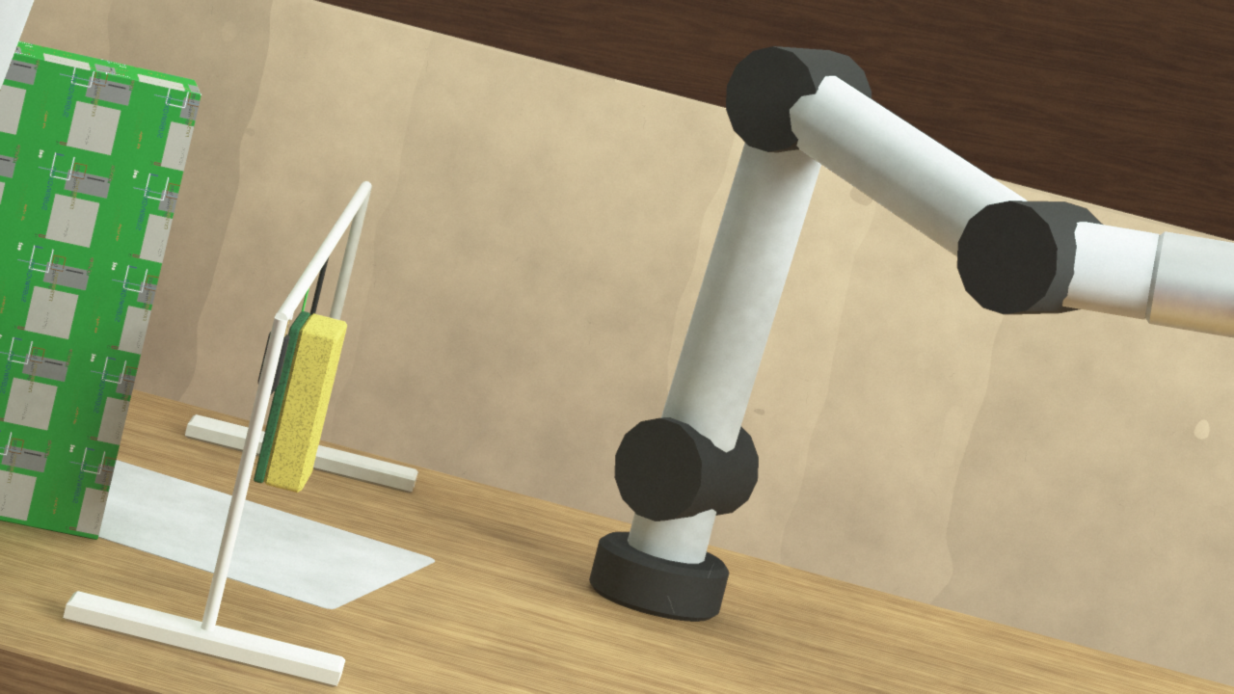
- How wide does the sponge seen at x=300, y=402 measure, in m?
- ~0.03 m
- Next: overall length of the sponge seen at x=300, y=402. Answer in m.
- ~0.11 m
- Please tell me the depth of the sponge seen at x=300, y=402 as seen from the camera. Answer in m.
- ~2.79 m
